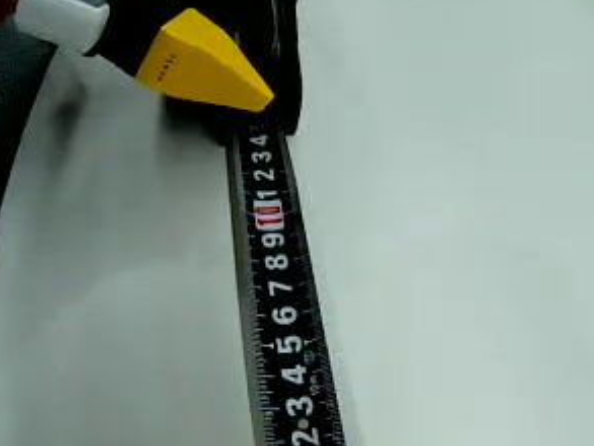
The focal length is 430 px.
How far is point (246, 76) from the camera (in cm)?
14.3
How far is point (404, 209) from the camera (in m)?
0.163
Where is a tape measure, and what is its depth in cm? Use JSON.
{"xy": [292, 378], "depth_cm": 12.1}
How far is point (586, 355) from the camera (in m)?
0.137
